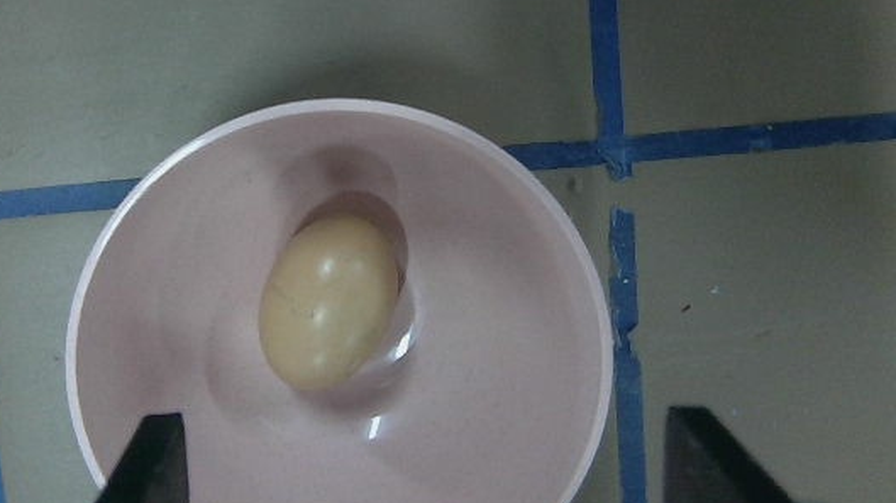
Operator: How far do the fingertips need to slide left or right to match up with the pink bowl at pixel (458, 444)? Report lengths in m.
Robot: 0.019 meters to the right.
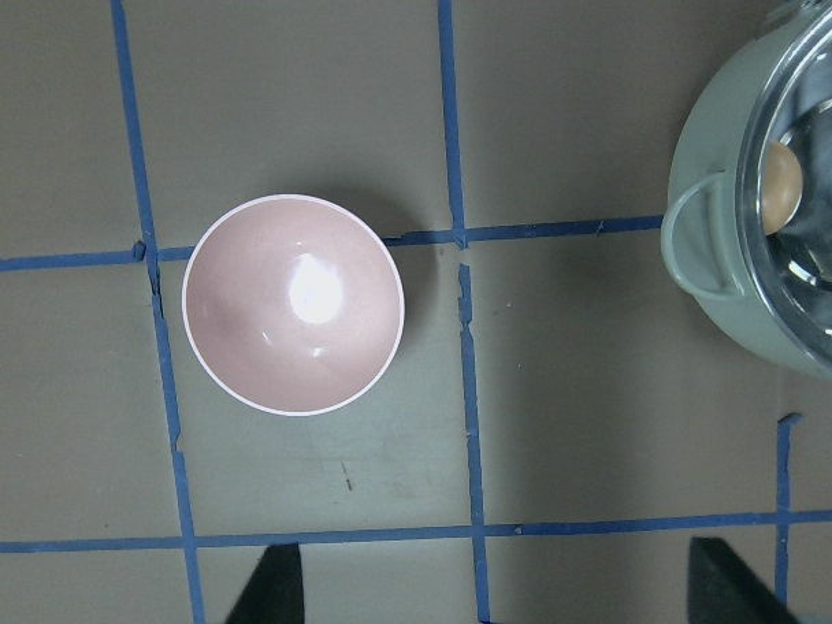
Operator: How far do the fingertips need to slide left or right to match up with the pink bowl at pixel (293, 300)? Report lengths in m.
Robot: 0.125 meters to the left.
